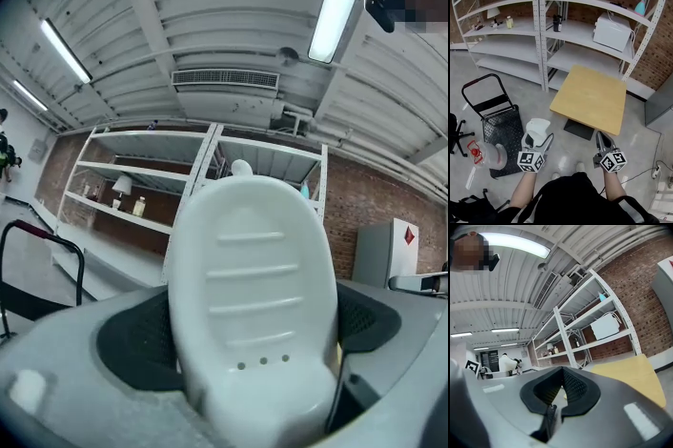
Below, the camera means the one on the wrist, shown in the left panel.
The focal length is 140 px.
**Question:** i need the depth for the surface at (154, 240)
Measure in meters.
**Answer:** 1.799 m.

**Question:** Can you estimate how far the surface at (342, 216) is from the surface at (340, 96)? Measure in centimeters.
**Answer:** 149.9 cm.

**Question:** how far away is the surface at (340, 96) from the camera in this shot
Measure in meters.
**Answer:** 0.930 m.

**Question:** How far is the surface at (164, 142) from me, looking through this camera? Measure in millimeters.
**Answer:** 1374 mm.

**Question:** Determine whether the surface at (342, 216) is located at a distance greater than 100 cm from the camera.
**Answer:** Yes.

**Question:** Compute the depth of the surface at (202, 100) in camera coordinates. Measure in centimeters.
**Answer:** 142.1 cm.

